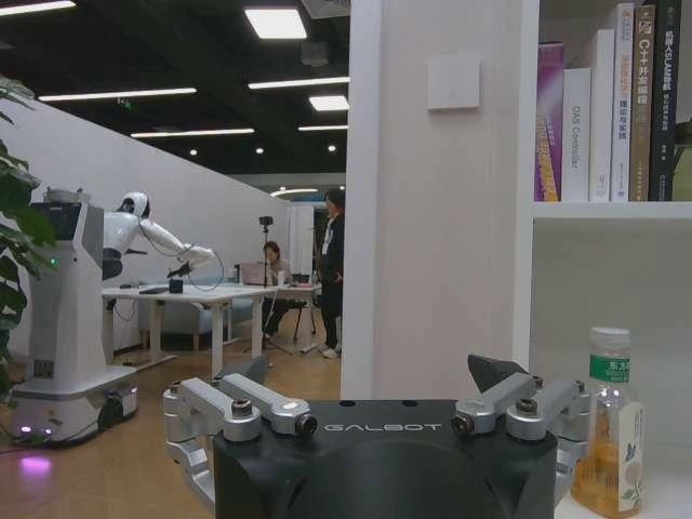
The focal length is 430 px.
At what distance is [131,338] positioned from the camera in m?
4.14

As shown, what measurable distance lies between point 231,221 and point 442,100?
5605 mm

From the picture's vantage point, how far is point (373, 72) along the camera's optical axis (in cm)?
74.4

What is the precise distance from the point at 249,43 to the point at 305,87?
1.14 metres

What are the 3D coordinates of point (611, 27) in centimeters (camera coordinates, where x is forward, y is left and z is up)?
(50.8, -31.8, 28.3)

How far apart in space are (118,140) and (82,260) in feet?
7.57

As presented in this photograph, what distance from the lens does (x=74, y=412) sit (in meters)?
2.15

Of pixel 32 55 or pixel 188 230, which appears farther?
pixel 32 55

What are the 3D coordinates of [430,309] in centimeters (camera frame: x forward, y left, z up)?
(73.5, -14.6, -7.8)

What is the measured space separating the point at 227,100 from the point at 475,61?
6.52 metres

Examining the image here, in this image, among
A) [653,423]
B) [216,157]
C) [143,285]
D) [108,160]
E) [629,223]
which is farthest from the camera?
[216,157]

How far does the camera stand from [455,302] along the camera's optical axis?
2.379 feet

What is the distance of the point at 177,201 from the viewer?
491.6cm

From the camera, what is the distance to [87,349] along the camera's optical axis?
228.1cm

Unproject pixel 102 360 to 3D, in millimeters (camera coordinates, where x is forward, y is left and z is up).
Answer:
(2397, 1372, -543)

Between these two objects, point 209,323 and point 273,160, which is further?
point 273,160

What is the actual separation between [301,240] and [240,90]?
238.3 cm

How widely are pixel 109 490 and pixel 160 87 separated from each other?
5.99 m

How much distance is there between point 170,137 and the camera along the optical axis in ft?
24.06

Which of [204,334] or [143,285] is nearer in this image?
[143,285]

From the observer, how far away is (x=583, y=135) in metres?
0.51

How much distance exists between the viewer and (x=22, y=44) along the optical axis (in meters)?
5.49

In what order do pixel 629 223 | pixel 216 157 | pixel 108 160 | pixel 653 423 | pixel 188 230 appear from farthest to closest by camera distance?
pixel 216 157
pixel 188 230
pixel 108 160
pixel 653 423
pixel 629 223
